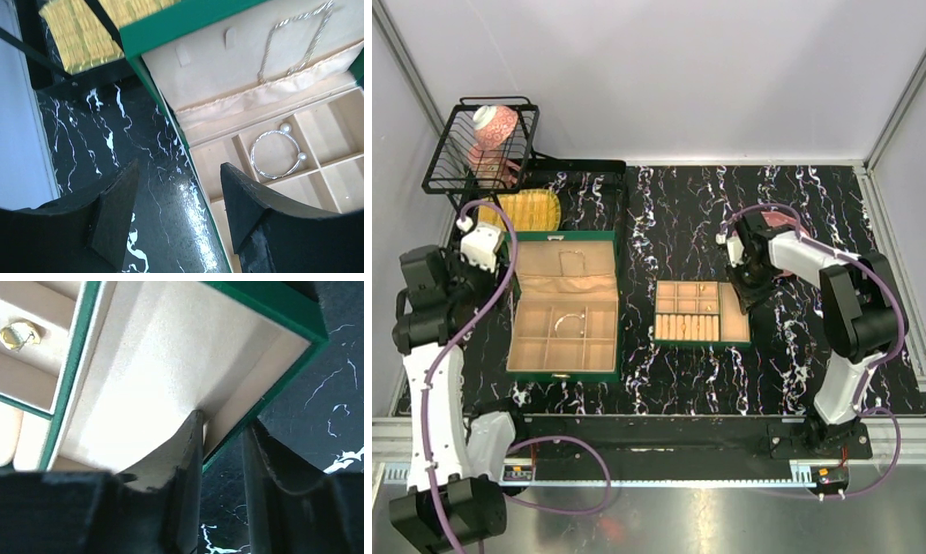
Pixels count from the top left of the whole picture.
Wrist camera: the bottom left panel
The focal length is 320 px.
From the look of it, the gold stud seen at (19, 333) is 5 inches from the camera.
